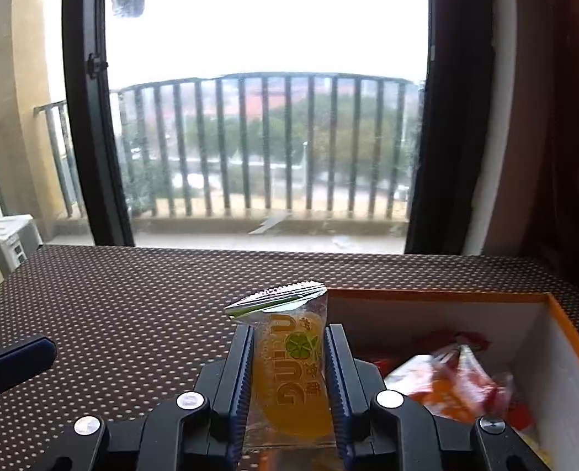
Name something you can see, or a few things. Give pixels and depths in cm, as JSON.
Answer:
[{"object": "balcony railing", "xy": [263, 147], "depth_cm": 73.0}]

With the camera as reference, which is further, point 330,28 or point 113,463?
point 330,28

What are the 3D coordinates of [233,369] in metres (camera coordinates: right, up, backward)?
(-0.016, -0.038, -0.092)

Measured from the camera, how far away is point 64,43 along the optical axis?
1.678ft

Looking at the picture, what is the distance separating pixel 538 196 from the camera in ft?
1.767

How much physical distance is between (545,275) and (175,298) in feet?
2.099

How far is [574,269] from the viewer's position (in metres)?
0.467

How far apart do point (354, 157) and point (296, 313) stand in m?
0.657

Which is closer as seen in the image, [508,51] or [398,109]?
[508,51]

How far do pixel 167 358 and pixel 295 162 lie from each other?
51.0 cm

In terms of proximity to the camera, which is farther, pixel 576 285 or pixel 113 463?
pixel 576 285

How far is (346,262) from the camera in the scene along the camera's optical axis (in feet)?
1.809

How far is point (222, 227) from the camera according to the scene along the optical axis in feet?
2.708

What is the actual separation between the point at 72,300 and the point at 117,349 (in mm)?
159

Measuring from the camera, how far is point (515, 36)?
415mm

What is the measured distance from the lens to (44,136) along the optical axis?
6.270 feet

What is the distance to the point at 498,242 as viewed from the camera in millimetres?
605

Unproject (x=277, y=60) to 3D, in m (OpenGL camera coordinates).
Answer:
(-0.025, 0.355, -0.629)
